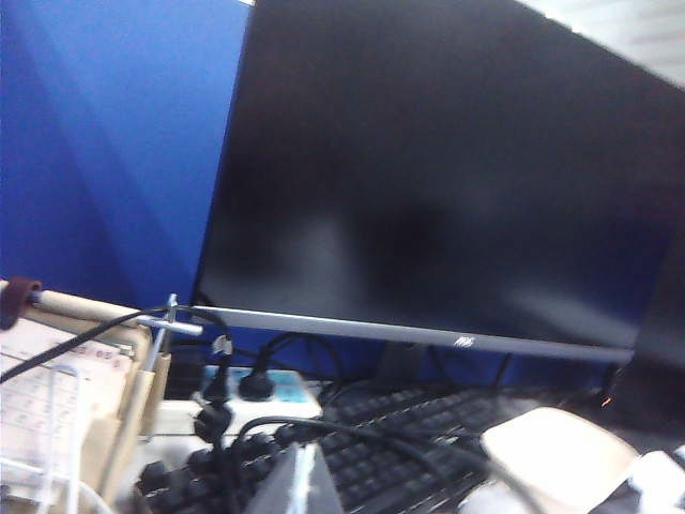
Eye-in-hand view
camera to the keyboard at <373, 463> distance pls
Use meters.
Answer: ~0.455 m
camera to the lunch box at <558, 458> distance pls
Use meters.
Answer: ~0.439 m
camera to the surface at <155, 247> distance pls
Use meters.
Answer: ~0.552 m
